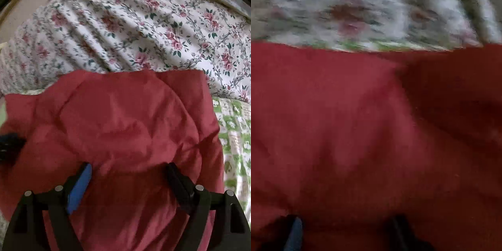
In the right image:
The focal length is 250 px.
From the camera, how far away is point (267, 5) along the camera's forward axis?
0.200 meters

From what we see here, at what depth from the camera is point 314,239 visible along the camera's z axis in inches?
4.22

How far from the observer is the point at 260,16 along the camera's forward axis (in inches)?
8.14

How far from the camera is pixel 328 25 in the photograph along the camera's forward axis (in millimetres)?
233

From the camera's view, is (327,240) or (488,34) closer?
(327,240)

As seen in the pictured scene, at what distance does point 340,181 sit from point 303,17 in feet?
0.580

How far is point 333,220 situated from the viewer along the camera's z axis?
0.365 feet

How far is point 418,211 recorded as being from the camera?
0.116m

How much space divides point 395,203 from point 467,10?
234 mm

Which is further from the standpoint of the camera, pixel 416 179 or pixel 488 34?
pixel 488 34

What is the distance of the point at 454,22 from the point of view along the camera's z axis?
252 mm

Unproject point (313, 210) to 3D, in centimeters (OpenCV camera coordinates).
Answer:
(-3.0, 4.1, 11.2)

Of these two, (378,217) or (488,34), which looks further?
(488,34)

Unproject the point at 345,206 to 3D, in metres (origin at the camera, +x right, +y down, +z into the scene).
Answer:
(-0.014, 0.038, 0.113)

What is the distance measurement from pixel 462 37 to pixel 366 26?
11.3 centimetres

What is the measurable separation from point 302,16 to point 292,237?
20.4 cm

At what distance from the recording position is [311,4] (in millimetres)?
211

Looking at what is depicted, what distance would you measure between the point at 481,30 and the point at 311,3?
19.3cm

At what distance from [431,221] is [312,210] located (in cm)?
5.8

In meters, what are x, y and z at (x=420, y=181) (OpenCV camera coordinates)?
(0.023, 0.028, 0.122)

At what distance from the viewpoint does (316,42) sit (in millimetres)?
245
